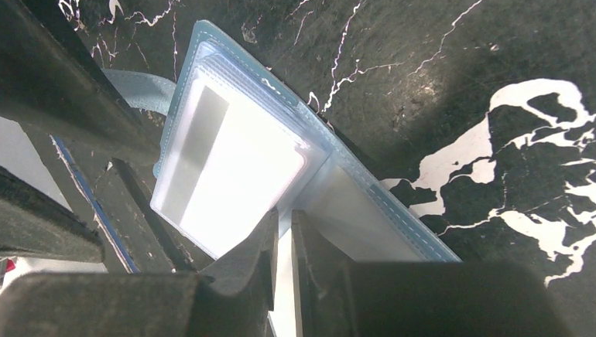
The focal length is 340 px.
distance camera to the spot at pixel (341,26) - 11.5 centimeters.
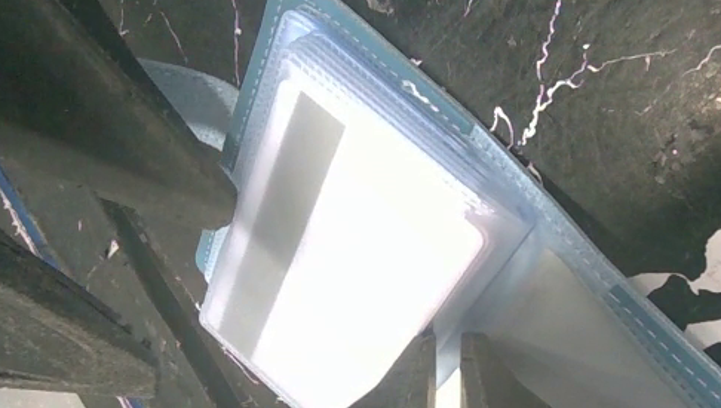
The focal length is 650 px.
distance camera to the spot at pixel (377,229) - 14.0 centimeters.
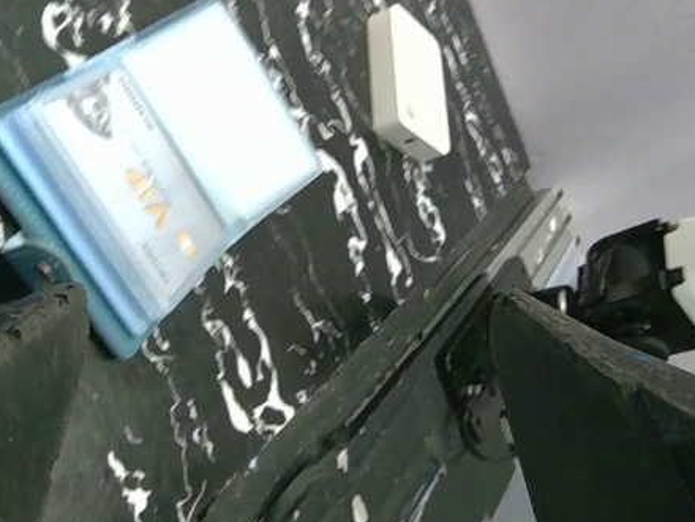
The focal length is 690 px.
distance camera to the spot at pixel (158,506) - 26.5 centimeters.
